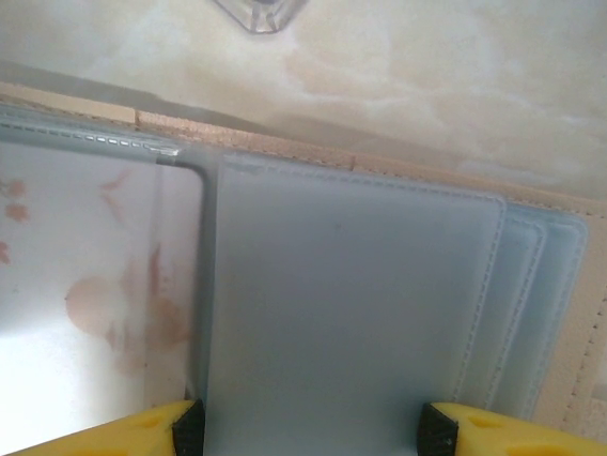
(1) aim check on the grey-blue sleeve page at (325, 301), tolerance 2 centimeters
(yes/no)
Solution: No.
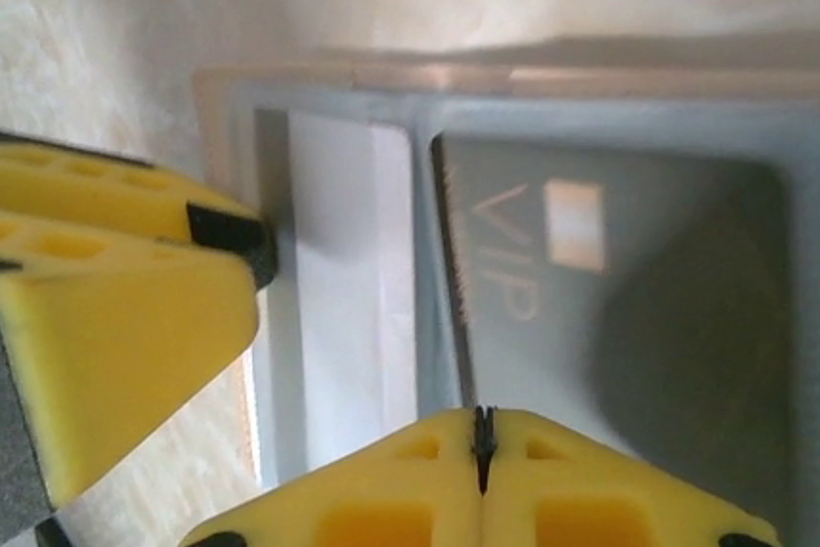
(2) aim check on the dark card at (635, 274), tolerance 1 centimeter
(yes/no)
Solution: No.
